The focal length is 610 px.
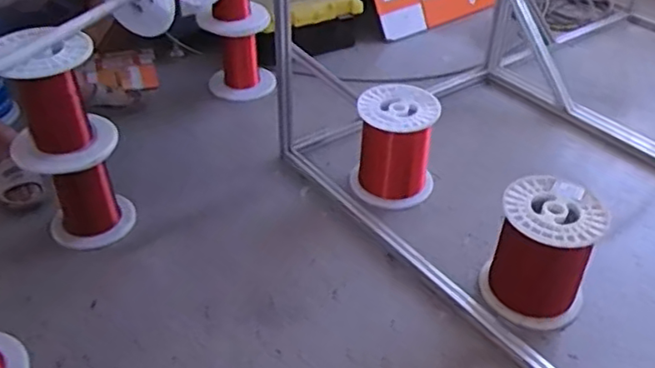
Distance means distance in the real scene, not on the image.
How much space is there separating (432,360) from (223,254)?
1.682 feet

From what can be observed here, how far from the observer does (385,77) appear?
1.966m

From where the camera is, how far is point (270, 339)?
118.7 centimetres

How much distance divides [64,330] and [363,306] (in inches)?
23.32

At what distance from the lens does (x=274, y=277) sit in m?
1.320

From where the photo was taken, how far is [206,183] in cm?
155.1

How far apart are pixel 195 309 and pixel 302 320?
21.9 cm

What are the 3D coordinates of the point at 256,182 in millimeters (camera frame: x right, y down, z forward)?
(-182, -3, 1565)

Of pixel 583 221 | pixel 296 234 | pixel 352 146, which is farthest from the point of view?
pixel 352 146

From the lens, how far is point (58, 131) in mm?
1246

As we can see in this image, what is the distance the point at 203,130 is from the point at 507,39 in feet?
3.323

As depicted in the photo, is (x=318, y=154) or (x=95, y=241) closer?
(x=95, y=241)

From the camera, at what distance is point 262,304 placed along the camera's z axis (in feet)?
4.110

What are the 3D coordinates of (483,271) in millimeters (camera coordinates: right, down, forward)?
(339, 189, 1328)

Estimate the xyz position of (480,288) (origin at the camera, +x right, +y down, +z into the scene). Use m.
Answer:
(0.326, 0.223, 1.304)

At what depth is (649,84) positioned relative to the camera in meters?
1.947

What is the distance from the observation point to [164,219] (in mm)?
1437

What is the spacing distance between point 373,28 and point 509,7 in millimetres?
468

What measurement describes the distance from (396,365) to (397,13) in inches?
56.73

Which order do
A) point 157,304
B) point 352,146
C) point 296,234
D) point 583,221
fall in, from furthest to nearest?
point 352,146, point 296,234, point 157,304, point 583,221

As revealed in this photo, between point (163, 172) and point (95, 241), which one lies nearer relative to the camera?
point (95, 241)

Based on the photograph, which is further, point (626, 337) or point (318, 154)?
point (318, 154)

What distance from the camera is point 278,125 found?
166.7 cm
